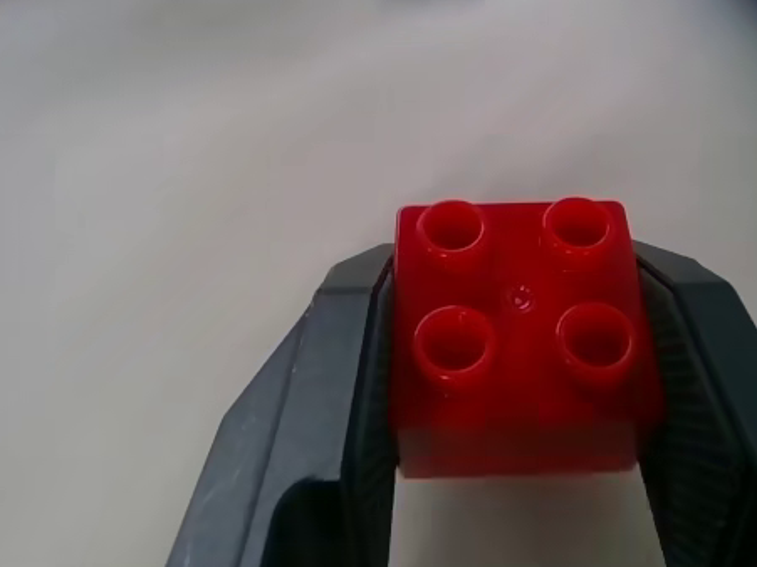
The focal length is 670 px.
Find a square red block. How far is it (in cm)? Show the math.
Position in the image: (522, 336)
Endpoints: (523, 204), (527, 476)
Span in pixels = √((527 - 523)² + (476 - 204)²) = 272 px
Actual span ≈ 3.4 cm
Depth = focal length · actual span / span in pixels = 670 · 3.4 / 272 = 8.4 cm
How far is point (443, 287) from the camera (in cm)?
8.1
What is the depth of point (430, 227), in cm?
8.5
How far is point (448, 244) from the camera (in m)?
0.086
